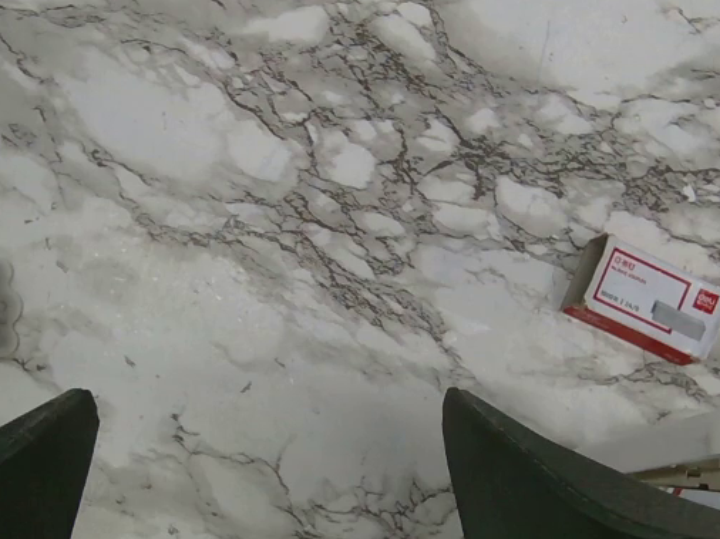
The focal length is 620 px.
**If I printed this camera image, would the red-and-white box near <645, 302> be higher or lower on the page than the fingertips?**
In the camera image, the red-and-white box near <645, 302> appears higher than the fingertips.

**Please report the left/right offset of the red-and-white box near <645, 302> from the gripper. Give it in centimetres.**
Maybe 17cm right.

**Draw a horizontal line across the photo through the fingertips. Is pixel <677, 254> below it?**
Nope.

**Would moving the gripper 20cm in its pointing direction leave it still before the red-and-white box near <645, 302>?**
nope

